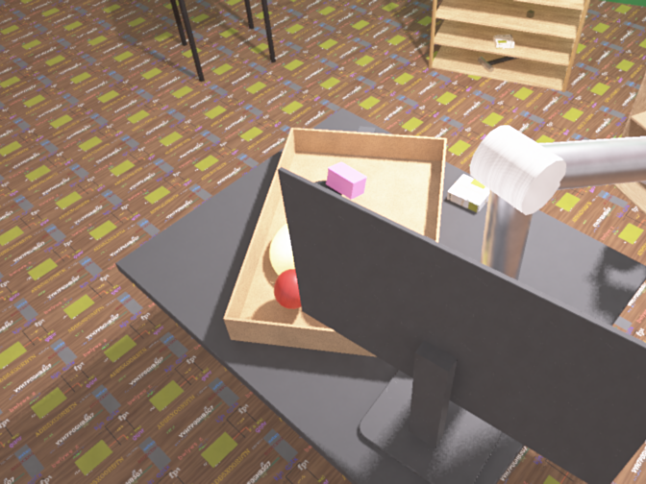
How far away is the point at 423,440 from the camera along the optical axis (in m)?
1.039

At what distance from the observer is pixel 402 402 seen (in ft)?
3.579

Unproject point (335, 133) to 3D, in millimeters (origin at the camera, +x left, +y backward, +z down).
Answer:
(-34, -1530, -281)

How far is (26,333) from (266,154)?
116.5cm

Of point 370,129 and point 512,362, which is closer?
point 512,362

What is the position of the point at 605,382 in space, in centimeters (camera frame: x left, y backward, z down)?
(-32.5, -67.1, 16.2)

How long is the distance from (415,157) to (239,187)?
0.460 m

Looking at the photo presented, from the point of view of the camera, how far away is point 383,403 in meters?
1.093

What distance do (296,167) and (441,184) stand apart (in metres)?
0.396

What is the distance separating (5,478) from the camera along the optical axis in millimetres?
1739

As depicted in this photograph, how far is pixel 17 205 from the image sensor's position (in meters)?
2.502

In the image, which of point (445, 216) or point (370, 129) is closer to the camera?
point (445, 216)

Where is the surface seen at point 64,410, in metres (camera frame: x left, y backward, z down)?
(0.792, -1.867, 0.518)

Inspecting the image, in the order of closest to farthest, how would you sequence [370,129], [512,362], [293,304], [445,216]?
[512,362] < [293,304] < [445,216] < [370,129]

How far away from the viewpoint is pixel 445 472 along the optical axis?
1.000m

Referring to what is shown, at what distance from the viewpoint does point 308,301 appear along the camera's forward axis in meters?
1.031

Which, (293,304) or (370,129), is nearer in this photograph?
(293,304)

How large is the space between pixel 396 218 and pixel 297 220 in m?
0.575

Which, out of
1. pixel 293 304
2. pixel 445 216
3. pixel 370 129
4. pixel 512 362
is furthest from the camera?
pixel 370 129

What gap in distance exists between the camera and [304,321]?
1.236 meters

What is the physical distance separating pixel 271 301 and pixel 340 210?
534mm

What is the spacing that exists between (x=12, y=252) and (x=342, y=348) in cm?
169.4

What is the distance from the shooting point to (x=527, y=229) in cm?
90.3
